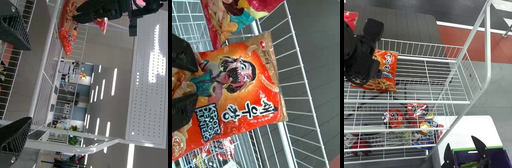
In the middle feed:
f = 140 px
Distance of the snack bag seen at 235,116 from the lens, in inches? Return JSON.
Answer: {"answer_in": 8.0}
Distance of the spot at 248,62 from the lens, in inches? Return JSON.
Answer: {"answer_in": 8.0}
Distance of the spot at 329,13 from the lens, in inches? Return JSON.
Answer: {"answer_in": 30.6}
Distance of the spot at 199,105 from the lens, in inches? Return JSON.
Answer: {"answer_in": 7.4}
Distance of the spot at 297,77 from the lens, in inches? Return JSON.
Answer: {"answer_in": 23.5}
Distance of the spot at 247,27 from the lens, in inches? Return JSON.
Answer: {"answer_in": 19.6}
